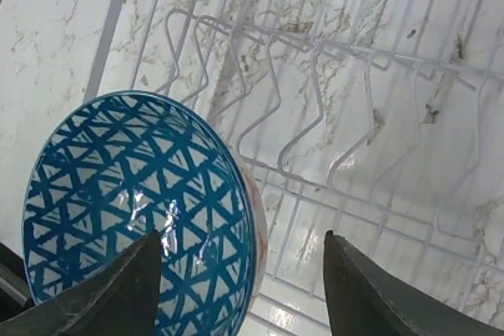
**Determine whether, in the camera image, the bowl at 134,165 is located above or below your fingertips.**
above

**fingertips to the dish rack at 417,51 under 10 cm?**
nope

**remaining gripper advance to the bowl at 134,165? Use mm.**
73

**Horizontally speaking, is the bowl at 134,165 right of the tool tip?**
nope

